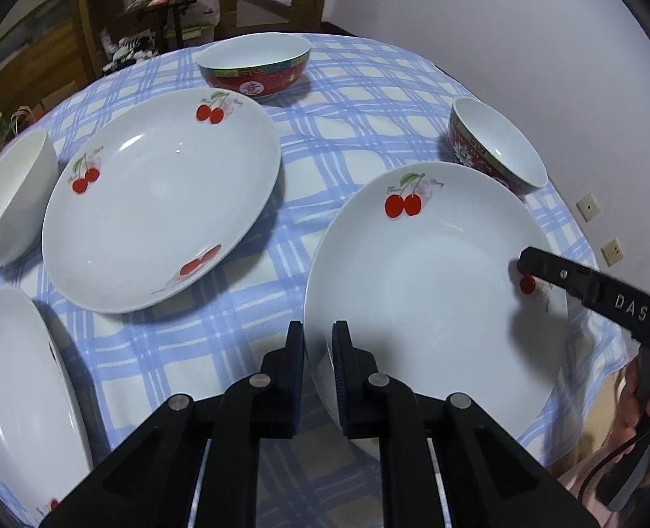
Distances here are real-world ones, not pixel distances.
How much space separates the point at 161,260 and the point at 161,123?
12.8 centimetres

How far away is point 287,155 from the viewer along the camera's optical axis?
0.568ft

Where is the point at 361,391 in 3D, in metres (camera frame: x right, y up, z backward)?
(0.012, -0.040, -0.075)

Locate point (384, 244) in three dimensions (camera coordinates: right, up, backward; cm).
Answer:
(3.5, 1.2, -15.5)

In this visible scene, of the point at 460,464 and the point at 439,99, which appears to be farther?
the point at 439,99

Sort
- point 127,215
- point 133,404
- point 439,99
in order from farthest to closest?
point 439,99
point 127,215
point 133,404

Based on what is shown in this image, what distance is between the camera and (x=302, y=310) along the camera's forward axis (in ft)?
0.466

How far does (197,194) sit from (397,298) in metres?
0.143

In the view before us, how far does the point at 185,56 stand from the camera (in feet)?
0.814

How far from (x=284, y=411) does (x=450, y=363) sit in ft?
0.380

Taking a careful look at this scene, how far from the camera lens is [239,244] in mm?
149

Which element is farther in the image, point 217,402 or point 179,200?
point 179,200

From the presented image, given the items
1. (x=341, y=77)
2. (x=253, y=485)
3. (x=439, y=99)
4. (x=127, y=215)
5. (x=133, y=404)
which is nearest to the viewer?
(x=253, y=485)

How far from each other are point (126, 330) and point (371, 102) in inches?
11.15

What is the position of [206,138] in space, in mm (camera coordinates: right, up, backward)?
(-92, 98, -175)

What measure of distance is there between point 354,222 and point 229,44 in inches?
9.72

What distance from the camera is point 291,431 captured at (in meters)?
0.065

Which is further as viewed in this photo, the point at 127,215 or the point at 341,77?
the point at 341,77

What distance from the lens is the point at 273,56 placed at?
215 millimetres

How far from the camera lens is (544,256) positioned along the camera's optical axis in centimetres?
12.6

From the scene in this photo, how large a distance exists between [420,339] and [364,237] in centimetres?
6.8

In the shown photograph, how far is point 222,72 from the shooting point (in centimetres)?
16.2

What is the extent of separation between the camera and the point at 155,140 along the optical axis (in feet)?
0.559
